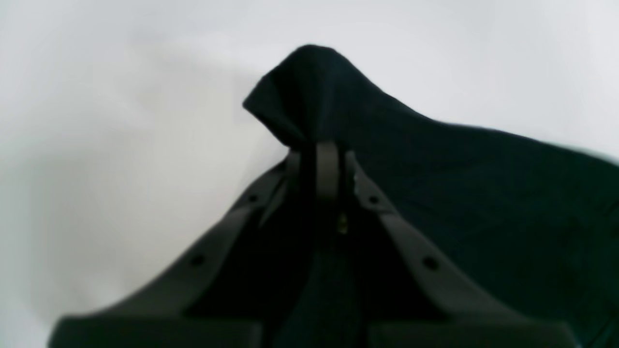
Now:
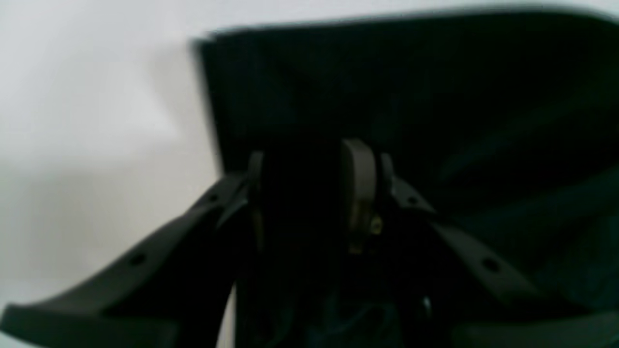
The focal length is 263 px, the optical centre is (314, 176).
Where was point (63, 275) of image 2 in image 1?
out of view
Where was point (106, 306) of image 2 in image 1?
on the gripper
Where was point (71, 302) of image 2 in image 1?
on the gripper
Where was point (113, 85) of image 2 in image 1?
out of view
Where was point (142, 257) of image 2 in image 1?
on the gripper
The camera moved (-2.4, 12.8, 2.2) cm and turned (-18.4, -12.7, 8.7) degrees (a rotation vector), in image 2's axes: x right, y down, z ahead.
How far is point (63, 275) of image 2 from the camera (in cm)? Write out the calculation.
Match in image 1: out of view, so can't triangulate
Depth ~ 15.2 cm
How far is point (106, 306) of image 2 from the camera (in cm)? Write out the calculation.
Match in image 1: it moves with the camera, so can't triangulate
Depth ~ 4.9 cm
